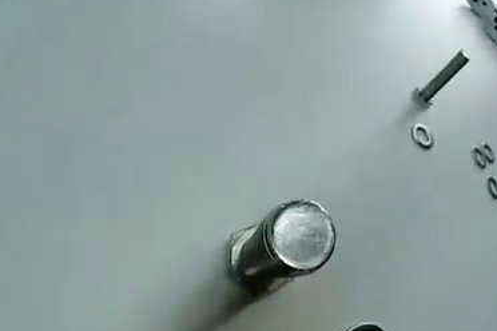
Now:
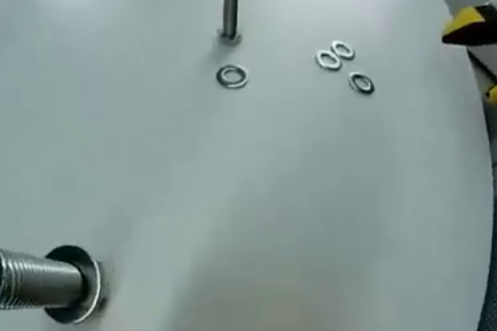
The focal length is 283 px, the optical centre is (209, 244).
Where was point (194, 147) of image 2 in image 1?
[389, 183]
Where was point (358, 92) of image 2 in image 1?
[489, 194]
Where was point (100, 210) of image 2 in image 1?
[302, 197]
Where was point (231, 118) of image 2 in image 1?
[417, 172]
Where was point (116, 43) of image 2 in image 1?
[329, 43]
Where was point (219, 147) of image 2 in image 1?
[406, 193]
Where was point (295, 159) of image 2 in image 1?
[447, 230]
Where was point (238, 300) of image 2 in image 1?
[384, 326]
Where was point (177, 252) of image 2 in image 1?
[357, 267]
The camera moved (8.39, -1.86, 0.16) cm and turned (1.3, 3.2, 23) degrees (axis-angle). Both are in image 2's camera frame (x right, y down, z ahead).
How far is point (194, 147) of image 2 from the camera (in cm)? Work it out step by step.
Same point in image 1: (389, 183)
Lens distortion: too large to triangulate
Estimated depth ≈ 14.4 cm
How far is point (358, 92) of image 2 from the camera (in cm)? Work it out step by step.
Same point in image 1: (489, 194)
Lens distortion: too large to triangulate
Estimated depth ≈ 14.9 cm
